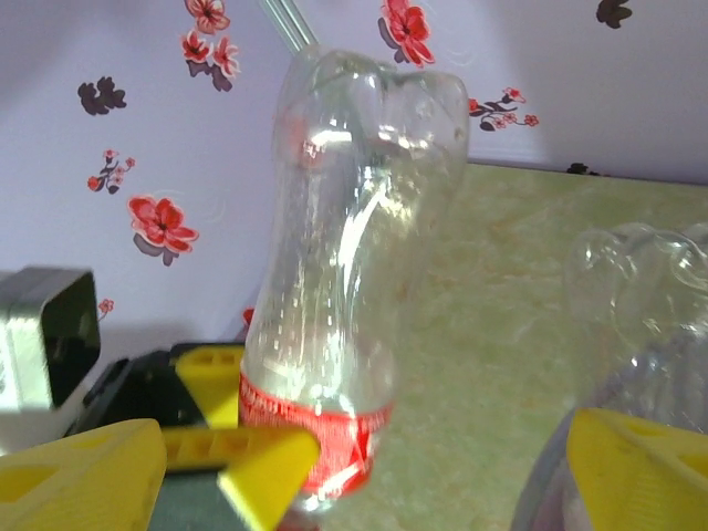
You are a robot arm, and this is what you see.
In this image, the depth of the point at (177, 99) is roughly 24.7 inches.
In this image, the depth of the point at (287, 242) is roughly 6.0 inches.
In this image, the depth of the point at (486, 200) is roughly 26.0 inches.
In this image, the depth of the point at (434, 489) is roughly 18.0 inches.
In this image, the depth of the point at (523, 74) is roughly 21.6 inches.
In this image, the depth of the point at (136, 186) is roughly 24.4 inches.
